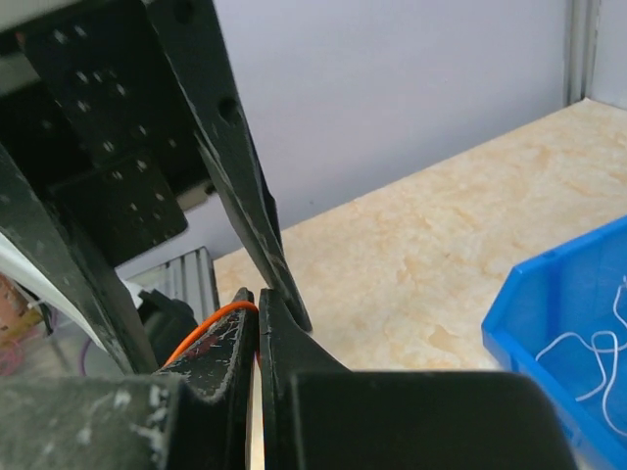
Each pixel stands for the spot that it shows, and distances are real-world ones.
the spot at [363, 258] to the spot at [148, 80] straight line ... 50 cm
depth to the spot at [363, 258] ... 62 cm
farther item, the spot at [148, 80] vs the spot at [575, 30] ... the spot at [575, 30]
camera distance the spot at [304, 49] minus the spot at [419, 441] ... 61 cm
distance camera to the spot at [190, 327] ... 44 cm
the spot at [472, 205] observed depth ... 64 cm
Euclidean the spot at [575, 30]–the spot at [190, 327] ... 77 cm
